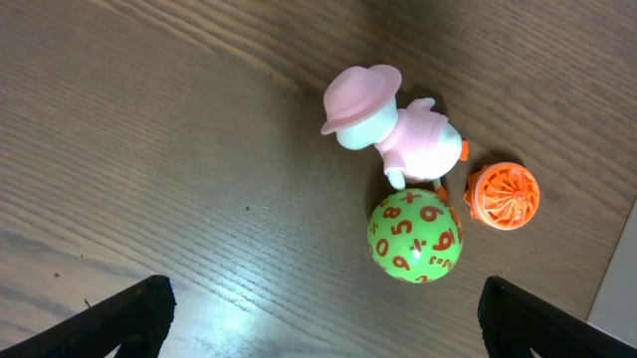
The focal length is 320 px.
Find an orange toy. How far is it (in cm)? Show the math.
Position in the image: (503, 192)
Endpoints: (469, 186), (537, 203)
Apparent size = √((537 − 469)² + (203 − 186)²) = 70 px
Real size ≈ 5.2 cm
Distance = focal length × real size ÷ apparent size = 320 × 5.2 ÷ 70 = 23.8 cm
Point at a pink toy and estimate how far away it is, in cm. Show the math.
Position in the image: (421, 145)
Endpoints: (333, 81), (450, 169)
Apparent size = √((450 − 333)² + (169 − 81)²) = 146 px
Real size ≈ 10.3 cm
Distance = focal length × real size ÷ apparent size = 320 × 10.3 ÷ 146 = 22.6 cm
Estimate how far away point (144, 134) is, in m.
0.253
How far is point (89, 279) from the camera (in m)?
0.252
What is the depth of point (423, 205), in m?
0.210
